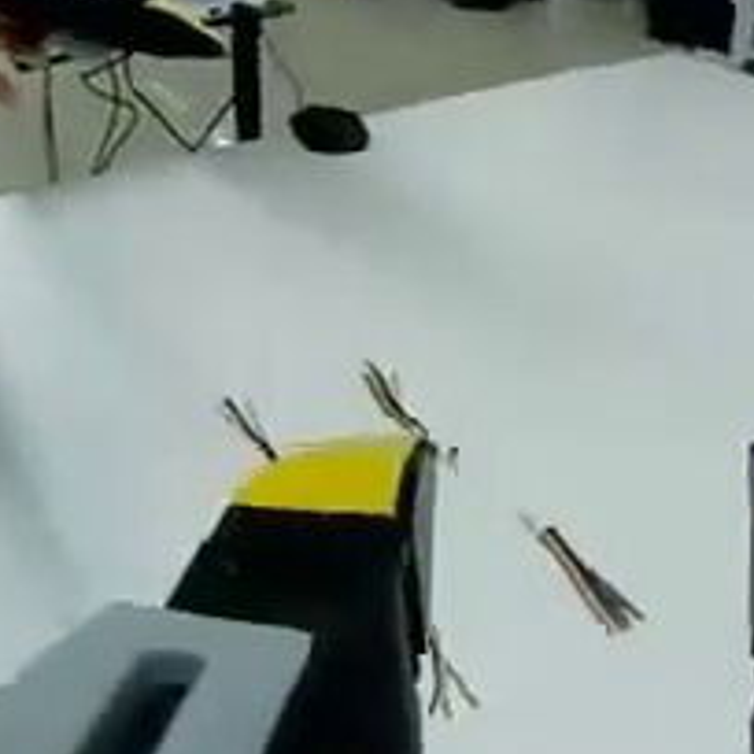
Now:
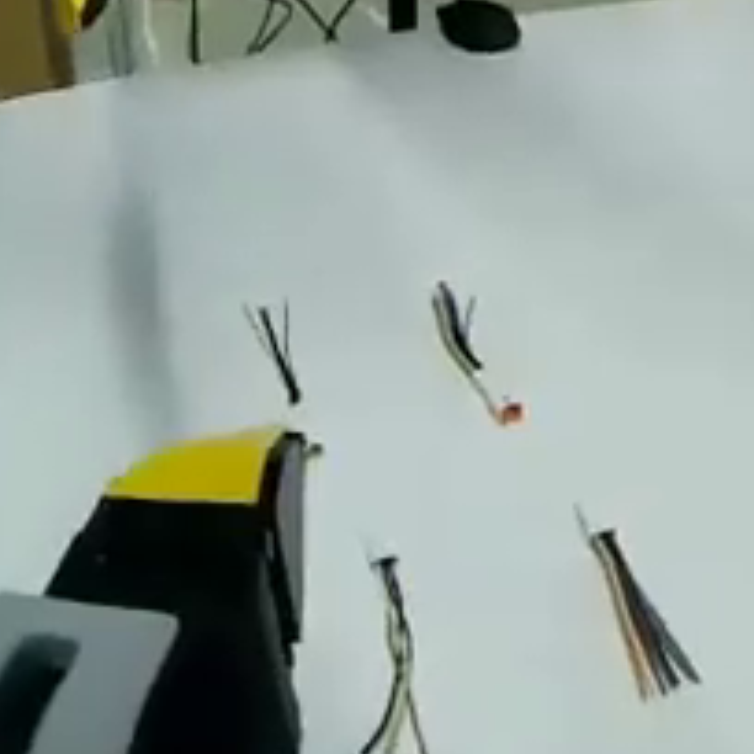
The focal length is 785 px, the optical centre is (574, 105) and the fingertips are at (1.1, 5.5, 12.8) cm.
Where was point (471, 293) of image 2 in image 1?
[393, 367]
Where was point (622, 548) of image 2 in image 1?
[564, 538]
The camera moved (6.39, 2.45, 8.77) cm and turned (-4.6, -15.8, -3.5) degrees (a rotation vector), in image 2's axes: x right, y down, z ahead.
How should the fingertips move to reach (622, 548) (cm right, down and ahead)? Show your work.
Match in image 1: (564, 538)
Lens distortion: large, but it has little effect on this depth
With the camera's turn undone = (564, 538) rotated by (4.6, 15.8, 3.5) degrees = (756, 476)
Disparity in x = 756 - 622 = 134 px
Pixels from centre = 756 - 574 = 182 px
Depth = (focal length * move right - pixels from centre * move ahead) / disparity = (785 * 6.39 - 182 * 8.77) / 134 = (5016.15 - 1596.14) / 134 = 3420.01 / 134 = 25.5 cm
Right of the camera ~ 1.8 cm
Down from the camera ~ 16.3 cm
Offset = (right, down, depth) - fingertips = (1.8, 16.3, 25.5) - (1.1, 5.5, 12.8) = (0.7, 10.8, 12.7) cm
Between the fingers? no
